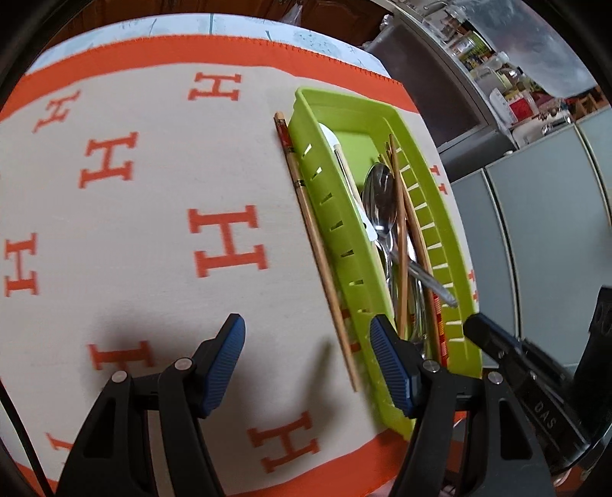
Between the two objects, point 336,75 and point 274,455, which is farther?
point 336,75

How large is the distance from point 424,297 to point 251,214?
0.169 meters

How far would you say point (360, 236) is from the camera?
0.457 ft

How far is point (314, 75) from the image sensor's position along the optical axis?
0.221 metres

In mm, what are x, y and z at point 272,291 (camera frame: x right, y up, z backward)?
(-21, -21, -151)

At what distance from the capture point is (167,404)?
5.3 centimetres

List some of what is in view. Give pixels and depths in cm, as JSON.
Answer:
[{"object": "beige tablecloth", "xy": [152, 229], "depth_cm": 12.5}]

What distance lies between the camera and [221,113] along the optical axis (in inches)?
6.29

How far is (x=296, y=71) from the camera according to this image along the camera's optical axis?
21.0cm

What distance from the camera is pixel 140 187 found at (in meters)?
0.125

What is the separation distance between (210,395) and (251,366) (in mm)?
71

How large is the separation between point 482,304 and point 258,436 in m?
0.653

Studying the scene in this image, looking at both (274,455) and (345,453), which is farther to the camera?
(345,453)

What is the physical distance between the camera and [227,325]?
10.4 centimetres

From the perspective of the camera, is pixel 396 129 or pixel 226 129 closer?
pixel 226 129

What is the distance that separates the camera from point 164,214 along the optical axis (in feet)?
0.427

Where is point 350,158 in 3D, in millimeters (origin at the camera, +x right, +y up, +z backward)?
(43, 96, -205)

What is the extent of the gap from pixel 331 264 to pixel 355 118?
0.474ft
